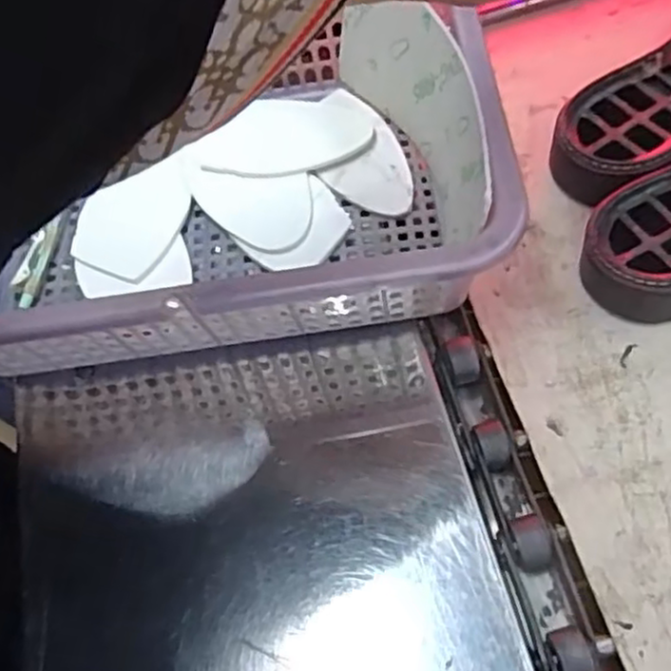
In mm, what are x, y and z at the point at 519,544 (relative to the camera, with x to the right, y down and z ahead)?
(95, 108, 350)

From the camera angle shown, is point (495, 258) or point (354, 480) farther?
point (354, 480)

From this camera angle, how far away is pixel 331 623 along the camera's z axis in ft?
1.048

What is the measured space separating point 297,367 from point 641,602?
22.4 centimetres

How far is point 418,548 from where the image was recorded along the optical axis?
32.9 cm

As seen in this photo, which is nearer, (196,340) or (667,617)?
(667,617)

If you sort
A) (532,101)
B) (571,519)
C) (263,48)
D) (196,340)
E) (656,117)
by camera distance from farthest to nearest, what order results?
(532,101)
(656,117)
(196,340)
(571,519)
(263,48)

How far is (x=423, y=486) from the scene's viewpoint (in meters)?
0.346

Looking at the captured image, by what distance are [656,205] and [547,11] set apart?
0.238 meters

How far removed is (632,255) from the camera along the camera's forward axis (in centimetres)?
39.0

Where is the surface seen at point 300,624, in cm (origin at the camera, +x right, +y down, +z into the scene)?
(-1.5, 13.6, 32.1)

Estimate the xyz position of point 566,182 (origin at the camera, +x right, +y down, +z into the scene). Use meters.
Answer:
(0.146, -0.093, 0.443)

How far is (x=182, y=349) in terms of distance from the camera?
39.5 centimetres

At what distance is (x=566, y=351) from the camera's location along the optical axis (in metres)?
0.399

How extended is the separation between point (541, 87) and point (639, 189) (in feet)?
0.430

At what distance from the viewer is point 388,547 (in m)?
0.332

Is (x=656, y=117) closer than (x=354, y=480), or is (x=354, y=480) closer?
(x=354, y=480)

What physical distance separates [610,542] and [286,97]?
345 millimetres

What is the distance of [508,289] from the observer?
0.429 metres

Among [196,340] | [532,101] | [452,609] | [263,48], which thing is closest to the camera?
[263,48]

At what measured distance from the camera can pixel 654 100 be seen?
0.450 metres

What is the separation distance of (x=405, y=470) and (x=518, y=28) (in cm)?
37.3

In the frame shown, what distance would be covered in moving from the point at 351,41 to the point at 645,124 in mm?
191
